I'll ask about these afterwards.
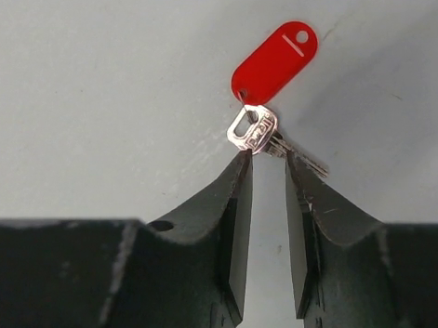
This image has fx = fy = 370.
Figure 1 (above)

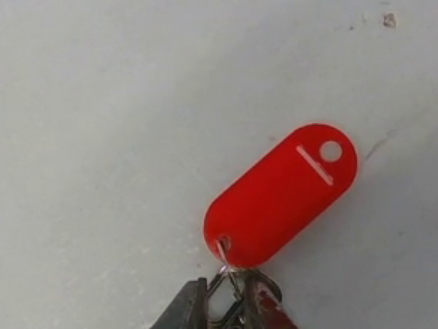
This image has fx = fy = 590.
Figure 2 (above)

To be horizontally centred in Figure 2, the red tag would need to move left.
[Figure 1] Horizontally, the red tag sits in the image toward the right.
